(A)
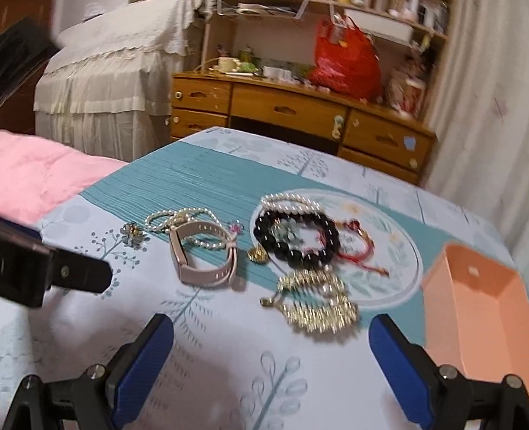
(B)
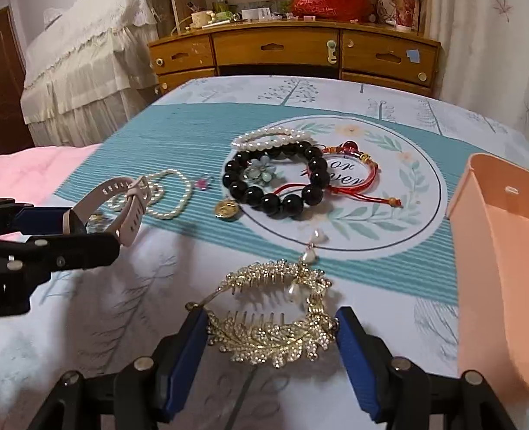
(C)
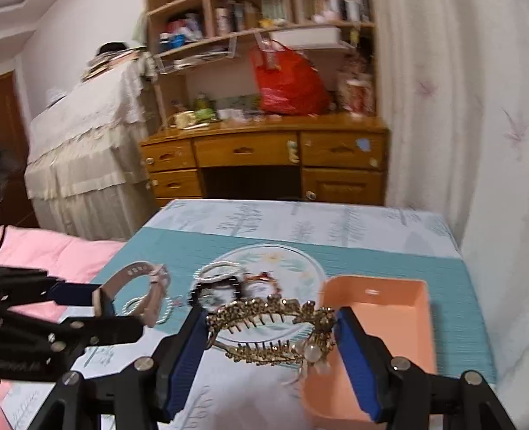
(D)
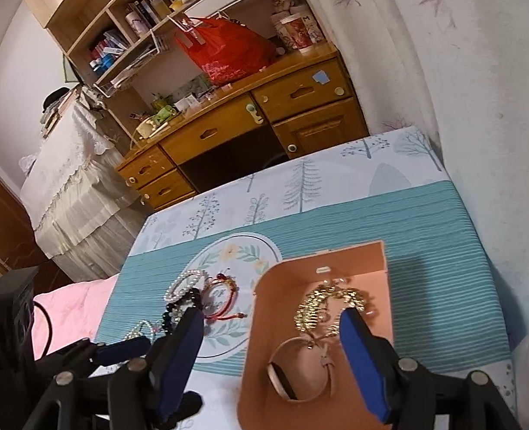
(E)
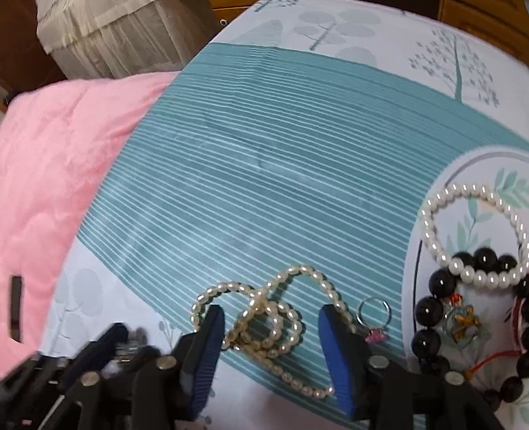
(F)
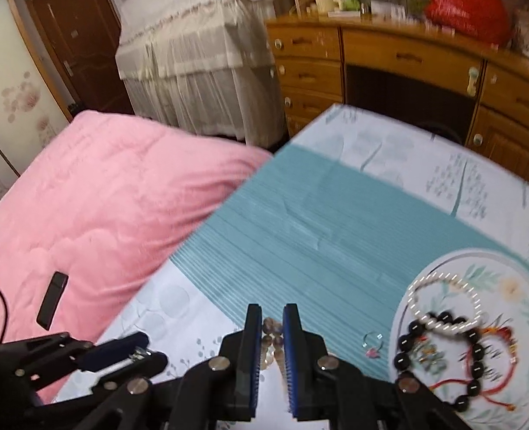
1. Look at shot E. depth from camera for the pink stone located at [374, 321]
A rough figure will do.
12 centimeters
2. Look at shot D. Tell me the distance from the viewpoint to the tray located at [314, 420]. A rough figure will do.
17 centimeters
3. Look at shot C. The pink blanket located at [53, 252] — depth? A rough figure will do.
79 centimeters
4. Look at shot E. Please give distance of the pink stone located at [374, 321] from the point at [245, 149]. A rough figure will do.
13 centimeters
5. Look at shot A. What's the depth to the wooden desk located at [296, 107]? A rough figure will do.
98 centimeters
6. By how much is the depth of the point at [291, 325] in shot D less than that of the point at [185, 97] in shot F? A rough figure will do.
114 centimeters
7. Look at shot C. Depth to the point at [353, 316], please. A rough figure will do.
10 centimeters
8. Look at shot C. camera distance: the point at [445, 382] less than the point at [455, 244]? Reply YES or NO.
YES
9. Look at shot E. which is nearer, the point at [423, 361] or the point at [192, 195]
The point at [423, 361]
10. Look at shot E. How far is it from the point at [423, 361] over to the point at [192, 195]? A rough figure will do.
17 centimeters
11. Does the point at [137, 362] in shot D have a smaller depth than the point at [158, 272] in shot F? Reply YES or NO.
YES
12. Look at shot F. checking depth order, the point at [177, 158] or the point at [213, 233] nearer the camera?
The point at [213, 233]
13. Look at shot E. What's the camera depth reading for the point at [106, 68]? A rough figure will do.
120 centimeters
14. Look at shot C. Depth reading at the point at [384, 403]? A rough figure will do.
5 centimeters
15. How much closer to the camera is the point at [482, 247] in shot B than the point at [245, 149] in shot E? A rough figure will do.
6 centimeters
